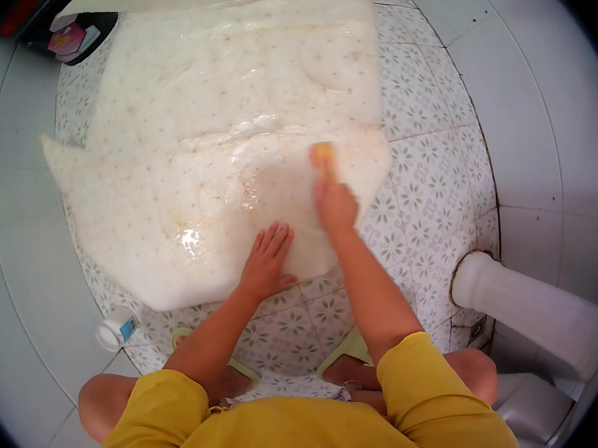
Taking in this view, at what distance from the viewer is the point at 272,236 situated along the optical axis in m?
0.460

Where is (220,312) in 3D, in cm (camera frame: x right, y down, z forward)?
(-12.8, 14.7, 34.4)

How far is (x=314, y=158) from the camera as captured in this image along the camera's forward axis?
452 millimetres

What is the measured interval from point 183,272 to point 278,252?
0.709ft

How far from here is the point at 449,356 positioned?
0.836 ft

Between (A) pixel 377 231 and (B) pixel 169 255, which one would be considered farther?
(A) pixel 377 231

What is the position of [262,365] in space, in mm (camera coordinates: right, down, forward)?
(-98, 393, 542)

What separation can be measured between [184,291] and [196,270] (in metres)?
0.066

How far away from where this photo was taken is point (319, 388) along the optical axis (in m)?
0.582

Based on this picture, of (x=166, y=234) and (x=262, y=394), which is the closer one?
(x=166, y=234)

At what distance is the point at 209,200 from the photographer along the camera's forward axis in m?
0.440

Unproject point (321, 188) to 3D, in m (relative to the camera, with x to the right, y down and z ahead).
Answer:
(0.044, -0.067, 0.437)

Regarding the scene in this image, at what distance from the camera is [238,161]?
44.1cm

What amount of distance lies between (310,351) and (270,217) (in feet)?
1.251

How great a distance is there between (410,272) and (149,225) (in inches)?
26.06

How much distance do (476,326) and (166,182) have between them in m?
1.209

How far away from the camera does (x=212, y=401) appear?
0.367 m

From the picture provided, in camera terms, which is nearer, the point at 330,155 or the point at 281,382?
the point at 330,155

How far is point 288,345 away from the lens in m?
0.544

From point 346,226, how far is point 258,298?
0.667ft

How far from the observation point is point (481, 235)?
0.611 m
